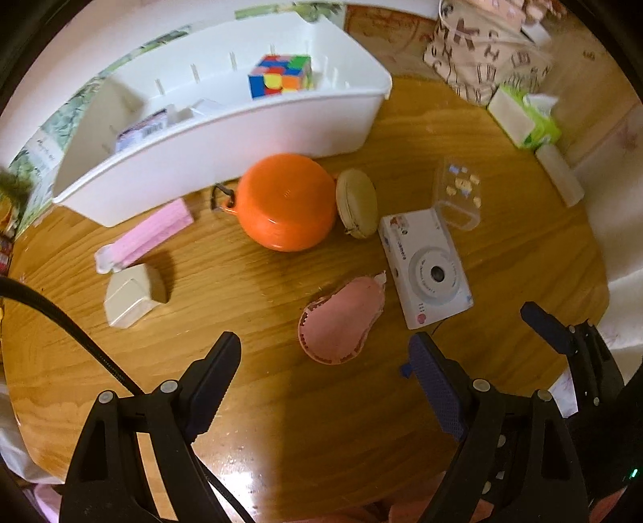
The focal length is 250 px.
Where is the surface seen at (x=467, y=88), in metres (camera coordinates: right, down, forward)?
(0.222, -0.275, 0.251)

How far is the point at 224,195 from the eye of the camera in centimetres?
20.0

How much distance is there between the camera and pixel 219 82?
248 mm

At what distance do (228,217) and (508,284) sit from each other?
0.271m

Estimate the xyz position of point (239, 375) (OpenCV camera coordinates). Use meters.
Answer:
(-0.061, 0.078, 0.163)

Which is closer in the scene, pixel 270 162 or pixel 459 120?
pixel 270 162

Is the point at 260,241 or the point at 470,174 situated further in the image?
the point at 470,174

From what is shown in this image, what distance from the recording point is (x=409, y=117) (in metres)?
0.244

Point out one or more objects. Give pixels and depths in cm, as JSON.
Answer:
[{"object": "white bin", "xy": [225, 136], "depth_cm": 14.7}, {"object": "puzzle cube", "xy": [280, 76], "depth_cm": 18.0}, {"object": "pink pouch", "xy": [342, 322], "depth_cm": 16.2}, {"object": "wooden table", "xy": [281, 422], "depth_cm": 15.5}]

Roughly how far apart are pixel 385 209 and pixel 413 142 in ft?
0.333

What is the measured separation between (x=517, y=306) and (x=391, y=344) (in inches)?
5.71

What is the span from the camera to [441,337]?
178 mm

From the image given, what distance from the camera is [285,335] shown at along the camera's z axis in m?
0.173

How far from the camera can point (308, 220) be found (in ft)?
0.509

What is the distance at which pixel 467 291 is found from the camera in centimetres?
16.9

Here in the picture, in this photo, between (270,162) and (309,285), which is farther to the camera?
(309,285)

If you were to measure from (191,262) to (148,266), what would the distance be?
0.038m

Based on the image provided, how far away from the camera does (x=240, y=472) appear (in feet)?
0.458
